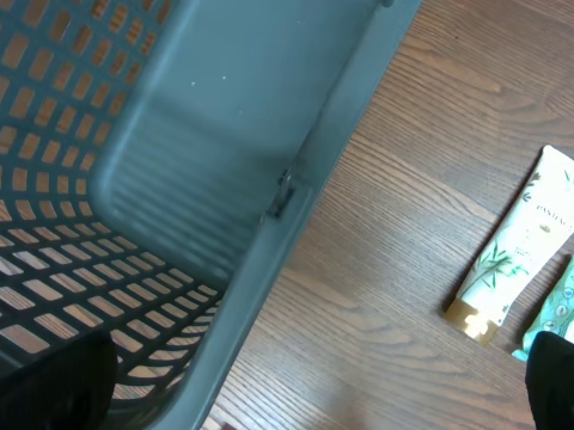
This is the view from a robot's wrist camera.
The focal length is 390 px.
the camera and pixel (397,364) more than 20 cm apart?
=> Yes.
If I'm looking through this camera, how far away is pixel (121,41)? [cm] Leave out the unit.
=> 39.5
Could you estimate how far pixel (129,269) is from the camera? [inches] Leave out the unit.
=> 14.4
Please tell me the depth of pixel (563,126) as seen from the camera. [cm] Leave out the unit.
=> 38.9
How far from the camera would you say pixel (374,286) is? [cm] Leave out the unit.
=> 42.3
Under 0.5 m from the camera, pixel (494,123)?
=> Yes.
